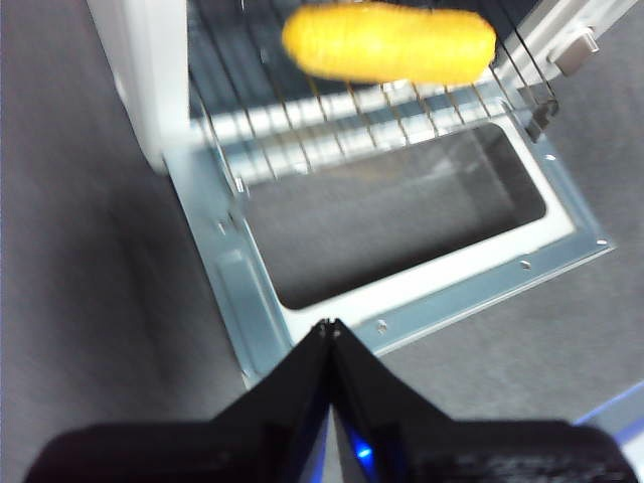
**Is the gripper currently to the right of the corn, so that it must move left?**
Nope

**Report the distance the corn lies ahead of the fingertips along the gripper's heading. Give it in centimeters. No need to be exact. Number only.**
17

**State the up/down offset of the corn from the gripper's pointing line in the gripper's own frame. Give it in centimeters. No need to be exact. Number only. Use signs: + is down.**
-9

